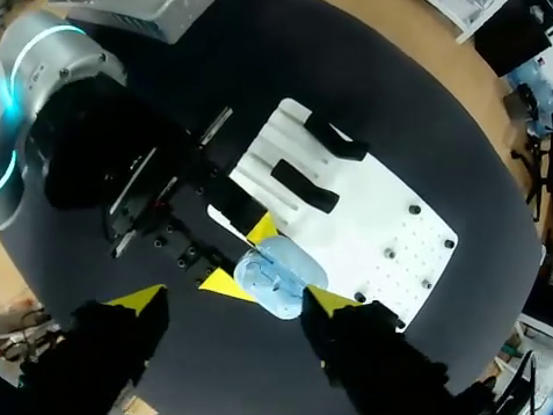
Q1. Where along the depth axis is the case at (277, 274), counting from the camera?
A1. 13.9 cm.

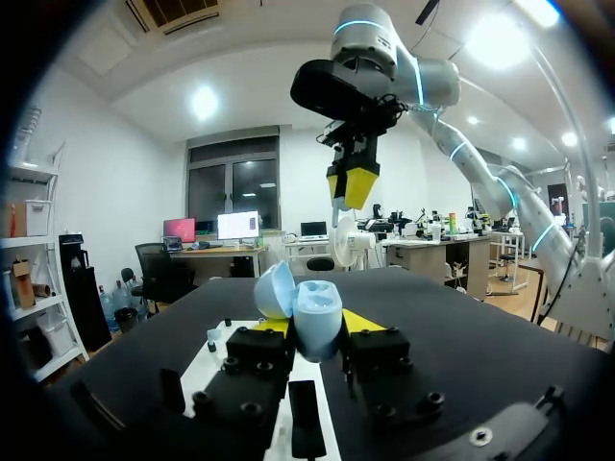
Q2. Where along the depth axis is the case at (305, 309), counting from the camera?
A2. 9.1 cm.

